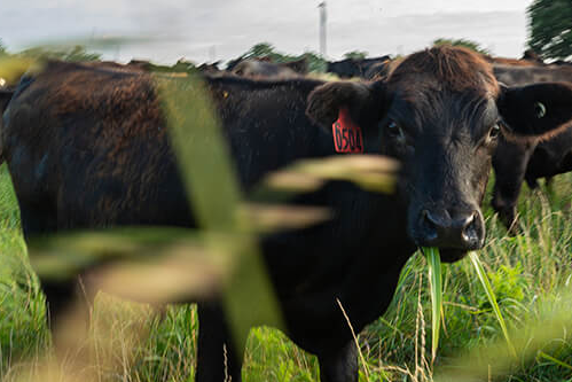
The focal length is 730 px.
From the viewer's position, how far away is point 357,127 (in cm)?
294

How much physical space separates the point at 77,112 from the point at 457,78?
1927 mm

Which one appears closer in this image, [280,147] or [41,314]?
[280,147]

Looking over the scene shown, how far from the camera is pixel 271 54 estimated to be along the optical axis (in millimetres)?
2072

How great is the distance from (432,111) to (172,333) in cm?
196

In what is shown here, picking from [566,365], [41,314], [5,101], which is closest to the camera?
[566,365]

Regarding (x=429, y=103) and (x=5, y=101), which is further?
(x=5, y=101)

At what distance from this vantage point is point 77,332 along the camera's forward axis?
3750 mm

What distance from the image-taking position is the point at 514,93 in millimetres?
3054

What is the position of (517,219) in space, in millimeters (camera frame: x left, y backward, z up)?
(-2273, -7299, -289)

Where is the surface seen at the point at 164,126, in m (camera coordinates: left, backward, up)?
(0.57, -3.41, 0.30)

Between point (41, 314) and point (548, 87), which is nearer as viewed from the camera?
point (548, 87)

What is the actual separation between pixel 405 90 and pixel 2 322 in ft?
8.50

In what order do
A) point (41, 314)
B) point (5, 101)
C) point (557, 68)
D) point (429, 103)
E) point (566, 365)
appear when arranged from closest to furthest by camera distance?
point (429, 103)
point (566, 365)
point (41, 314)
point (5, 101)
point (557, 68)

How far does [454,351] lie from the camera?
12.9 ft

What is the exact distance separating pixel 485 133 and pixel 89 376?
2.13m

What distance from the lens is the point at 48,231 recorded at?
386cm

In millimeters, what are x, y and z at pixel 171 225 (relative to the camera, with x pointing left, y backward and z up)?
(516, -3232, -155)

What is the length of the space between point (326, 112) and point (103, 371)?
1727mm

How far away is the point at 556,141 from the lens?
8.01 m

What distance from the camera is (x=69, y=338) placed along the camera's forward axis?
12.2ft

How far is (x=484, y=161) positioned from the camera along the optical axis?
282cm

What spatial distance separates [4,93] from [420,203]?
428 centimetres
